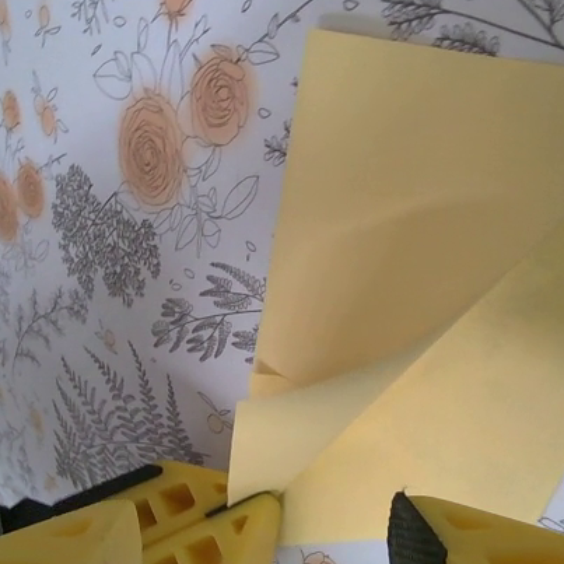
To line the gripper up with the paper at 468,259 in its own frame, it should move 4.7 cm right and 3.0 cm up.
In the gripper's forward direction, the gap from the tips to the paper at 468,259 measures 5.0 cm.
